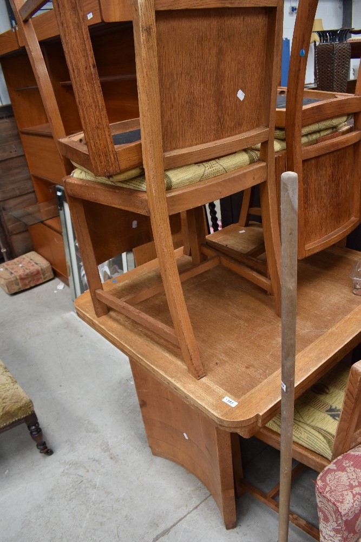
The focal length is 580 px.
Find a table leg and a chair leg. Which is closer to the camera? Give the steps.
Table leg: at (190, 441), depth ~ 210.8 cm
Chair leg: at (86, 252), depth ~ 188.0 cm
Compare the depths: 188.0 < 210.8
Closer: chair leg
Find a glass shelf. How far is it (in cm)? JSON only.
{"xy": [37, 212], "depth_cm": 388.2}
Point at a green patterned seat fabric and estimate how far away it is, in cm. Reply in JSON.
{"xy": [175, 173], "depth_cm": 152.8}
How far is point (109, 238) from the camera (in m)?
2.004
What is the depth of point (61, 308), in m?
3.749
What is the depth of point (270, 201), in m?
1.735
